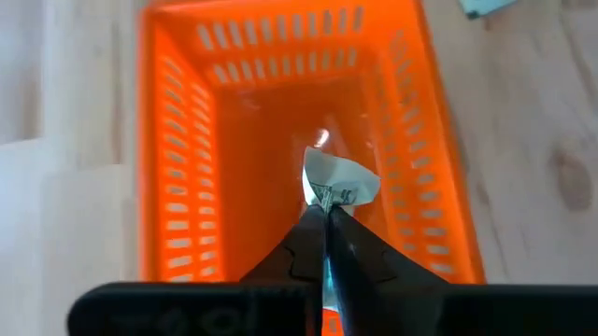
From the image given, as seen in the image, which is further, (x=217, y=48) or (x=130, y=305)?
(x=217, y=48)

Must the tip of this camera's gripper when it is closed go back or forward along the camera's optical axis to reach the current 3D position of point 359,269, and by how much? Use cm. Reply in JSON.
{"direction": "back", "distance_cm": 4.1}

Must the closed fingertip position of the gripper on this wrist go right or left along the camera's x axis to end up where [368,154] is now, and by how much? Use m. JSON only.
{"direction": "right", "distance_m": 0.027}

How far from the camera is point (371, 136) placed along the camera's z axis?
0.548ft

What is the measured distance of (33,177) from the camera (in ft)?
0.556

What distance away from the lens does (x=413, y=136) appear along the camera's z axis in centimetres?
12.7

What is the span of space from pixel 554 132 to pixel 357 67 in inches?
4.58

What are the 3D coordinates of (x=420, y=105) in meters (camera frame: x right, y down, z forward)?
(0.047, -0.026, 0.119)

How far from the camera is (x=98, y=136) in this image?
6.84 inches

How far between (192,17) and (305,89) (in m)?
0.070

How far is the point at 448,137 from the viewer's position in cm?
10.6

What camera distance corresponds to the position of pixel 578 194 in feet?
0.527

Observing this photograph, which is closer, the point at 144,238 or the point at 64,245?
the point at 144,238

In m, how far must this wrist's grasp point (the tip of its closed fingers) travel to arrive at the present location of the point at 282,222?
0.055

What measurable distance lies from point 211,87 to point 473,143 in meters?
0.148

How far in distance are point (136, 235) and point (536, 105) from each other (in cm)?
23.4

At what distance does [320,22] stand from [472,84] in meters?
0.099

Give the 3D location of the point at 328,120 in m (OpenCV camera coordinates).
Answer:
(0.015, -0.028, 0.171)

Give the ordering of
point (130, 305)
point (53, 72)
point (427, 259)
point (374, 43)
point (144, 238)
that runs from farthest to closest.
1. point (53, 72)
2. point (374, 43)
3. point (427, 259)
4. point (144, 238)
5. point (130, 305)

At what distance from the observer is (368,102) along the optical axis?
6.64 inches

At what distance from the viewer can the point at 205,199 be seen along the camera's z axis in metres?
0.147

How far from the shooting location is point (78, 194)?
0.548 feet

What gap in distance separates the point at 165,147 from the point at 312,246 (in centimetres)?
7.8

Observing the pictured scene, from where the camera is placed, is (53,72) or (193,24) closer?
(193,24)

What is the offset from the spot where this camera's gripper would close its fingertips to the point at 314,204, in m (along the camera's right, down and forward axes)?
(-0.005, -0.007, 0.000)

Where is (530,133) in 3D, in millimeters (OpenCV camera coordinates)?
(128, -21, 168)

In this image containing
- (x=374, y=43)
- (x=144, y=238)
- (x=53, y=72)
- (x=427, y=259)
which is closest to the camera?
(x=144, y=238)
